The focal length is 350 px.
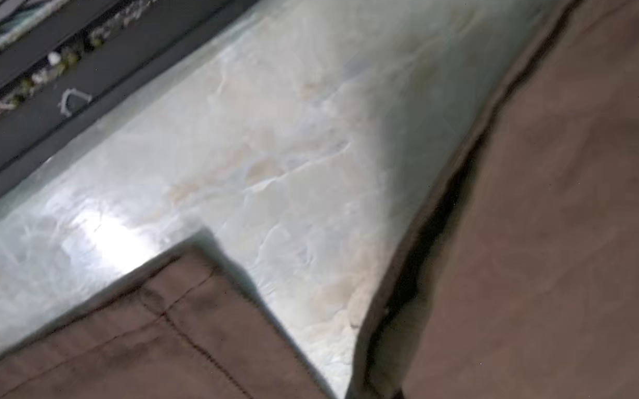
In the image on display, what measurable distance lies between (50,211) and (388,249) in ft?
0.425

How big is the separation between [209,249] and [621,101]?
0.187 meters

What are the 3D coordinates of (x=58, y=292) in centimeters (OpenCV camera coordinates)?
(-9.8, 3.3, 15.2)

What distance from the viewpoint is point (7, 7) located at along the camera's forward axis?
0.150 m

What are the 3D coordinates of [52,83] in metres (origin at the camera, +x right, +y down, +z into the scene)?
(-0.115, -0.048, 0.170)

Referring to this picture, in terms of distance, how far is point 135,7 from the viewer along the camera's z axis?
0.163 m

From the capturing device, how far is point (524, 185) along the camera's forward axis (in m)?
0.145

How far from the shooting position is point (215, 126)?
0.135 m

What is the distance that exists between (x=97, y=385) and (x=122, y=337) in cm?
2.4

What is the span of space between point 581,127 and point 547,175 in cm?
2.4

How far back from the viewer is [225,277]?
0.500 feet

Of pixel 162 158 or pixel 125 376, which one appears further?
pixel 125 376

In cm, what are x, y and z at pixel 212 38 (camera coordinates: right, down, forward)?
(-3.7, -5.4, 12.9)

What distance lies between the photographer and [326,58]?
0.427 ft

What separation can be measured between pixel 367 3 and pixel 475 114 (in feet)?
0.198

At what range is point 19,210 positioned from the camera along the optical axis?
0.142m

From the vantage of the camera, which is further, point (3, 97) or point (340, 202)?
point (3, 97)

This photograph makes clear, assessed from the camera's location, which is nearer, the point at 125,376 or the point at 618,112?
the point at 618,112

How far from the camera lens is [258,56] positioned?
5.08 inches

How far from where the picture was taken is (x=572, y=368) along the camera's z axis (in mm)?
178

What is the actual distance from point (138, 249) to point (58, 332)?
4.3 cm
